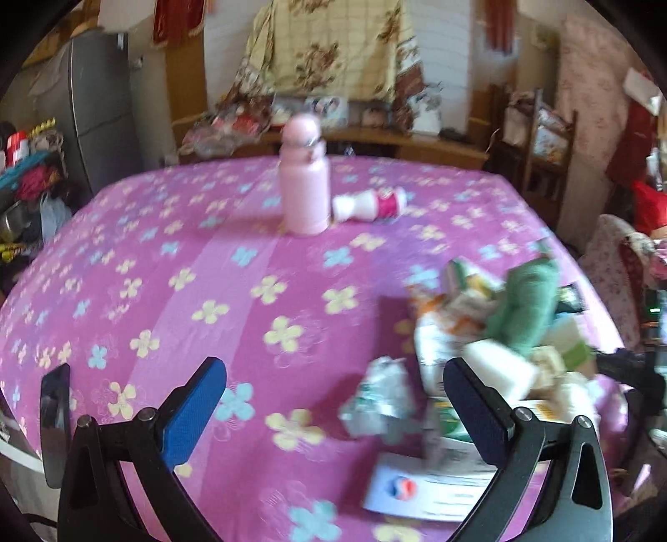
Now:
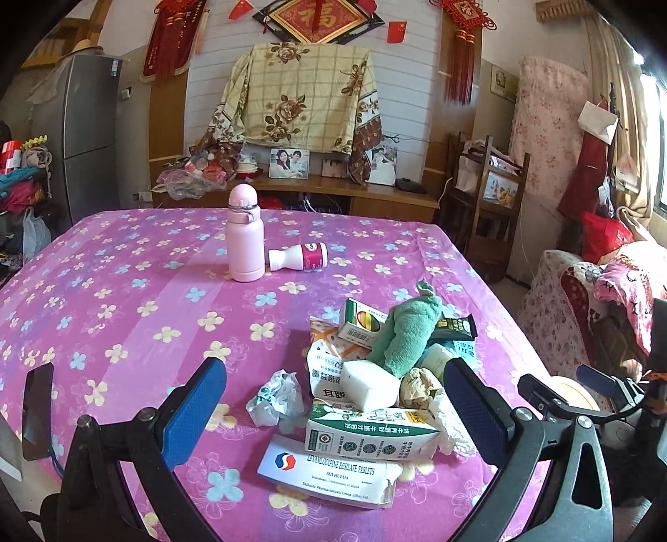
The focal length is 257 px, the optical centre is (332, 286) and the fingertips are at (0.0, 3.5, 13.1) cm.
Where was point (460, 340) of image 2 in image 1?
[564, 312]
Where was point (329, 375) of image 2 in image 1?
[440, 359]
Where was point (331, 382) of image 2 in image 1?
[442, 369]
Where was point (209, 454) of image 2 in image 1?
[290, 483]
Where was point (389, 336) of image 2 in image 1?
[509, 308]
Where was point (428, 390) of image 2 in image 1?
[554, 377]
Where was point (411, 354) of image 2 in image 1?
[538, 332]
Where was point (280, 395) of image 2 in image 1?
[384, 392]
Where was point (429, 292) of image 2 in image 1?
[546, 254]
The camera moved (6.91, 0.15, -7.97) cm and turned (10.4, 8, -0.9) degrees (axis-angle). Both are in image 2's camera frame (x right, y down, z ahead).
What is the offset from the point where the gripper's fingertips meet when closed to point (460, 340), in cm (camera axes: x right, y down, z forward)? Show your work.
In image 1: (564, 312)
Lens distortion: too large to triangulate
Depth ~ 30.3 cm
Right of the camera ~ 16.8 cm
Down from the camera ~ 7.1 cm
From the fingertips = (right, down, depth) - fingertips = (16.8, 7.1, 30.3) - (0.0, 3.5, 13.1) = (16.8, 3.6, 17.2) cm
Would closing now pinch that exact spot? no
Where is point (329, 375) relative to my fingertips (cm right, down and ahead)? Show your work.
In image 1: (440, 359)
Lens distortion: too large to triangulate
Depth ~ 27.5 cm
Right of the camera ~ -0.3 cm
Down from the camera ~ 9.9 cm
From the fingertips = (right, down, depth) - fingertips = (-0.3, 9.9, 27.5) - (0.0, 3.5, 13.1) = (-0.3, 6.4, 14.4) cm
Would closing now pinch that exact spot? no
